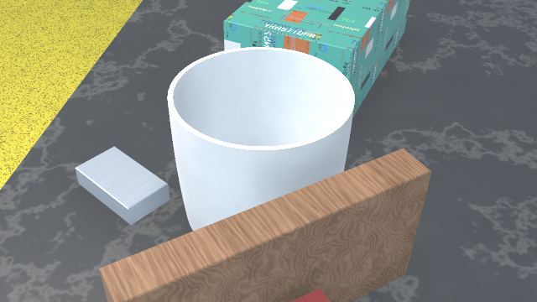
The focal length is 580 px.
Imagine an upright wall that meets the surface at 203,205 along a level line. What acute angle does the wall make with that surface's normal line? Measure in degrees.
87

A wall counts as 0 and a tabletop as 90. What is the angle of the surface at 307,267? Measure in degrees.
0

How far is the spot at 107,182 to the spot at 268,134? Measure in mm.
157

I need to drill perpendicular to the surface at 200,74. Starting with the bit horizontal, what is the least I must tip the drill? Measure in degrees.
0

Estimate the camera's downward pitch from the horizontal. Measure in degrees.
39

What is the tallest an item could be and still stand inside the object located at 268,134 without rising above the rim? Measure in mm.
121

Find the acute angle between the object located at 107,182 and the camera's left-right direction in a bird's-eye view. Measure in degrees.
42

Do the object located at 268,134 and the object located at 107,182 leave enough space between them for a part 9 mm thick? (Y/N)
Y

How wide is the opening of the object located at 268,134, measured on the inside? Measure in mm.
139

